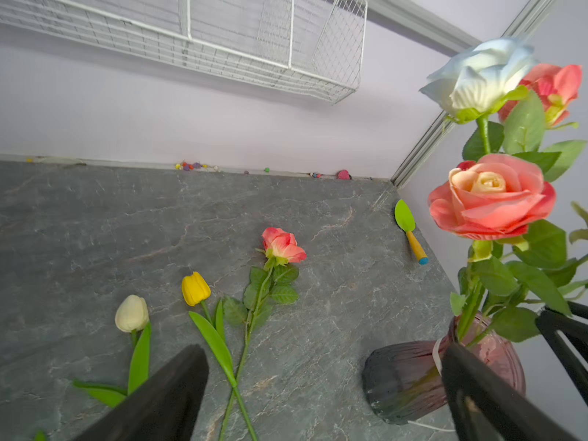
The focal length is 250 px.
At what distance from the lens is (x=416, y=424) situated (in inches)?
15.83

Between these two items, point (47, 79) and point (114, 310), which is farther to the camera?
point (47, 79)

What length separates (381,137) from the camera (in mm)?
679

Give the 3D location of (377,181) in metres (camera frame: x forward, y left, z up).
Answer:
(0.776, -0.275, 0.118)

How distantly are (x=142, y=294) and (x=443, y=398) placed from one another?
0.439 meters

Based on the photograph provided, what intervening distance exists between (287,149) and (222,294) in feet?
1.180

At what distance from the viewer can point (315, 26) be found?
0.418 metres

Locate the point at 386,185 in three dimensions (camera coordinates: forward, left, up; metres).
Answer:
(0.781, -0.305, 0.107)

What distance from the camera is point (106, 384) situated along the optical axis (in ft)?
1.087

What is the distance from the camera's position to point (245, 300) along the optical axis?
0.430 meters

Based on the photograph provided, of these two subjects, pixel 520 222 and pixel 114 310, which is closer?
pixel 520 222

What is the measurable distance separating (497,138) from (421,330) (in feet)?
1.383

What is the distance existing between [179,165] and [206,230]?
6.93 inches

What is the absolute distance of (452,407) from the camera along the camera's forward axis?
0.269 ft

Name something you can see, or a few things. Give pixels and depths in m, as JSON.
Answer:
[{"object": "yellow tulip", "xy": [195, 288], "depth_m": 0.389}, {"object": "cream tulip", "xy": [131, 313], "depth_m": 0.353}]

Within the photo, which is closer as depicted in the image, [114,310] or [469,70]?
[469,70]

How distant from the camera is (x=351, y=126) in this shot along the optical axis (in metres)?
0.626

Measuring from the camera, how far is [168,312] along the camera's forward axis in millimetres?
394
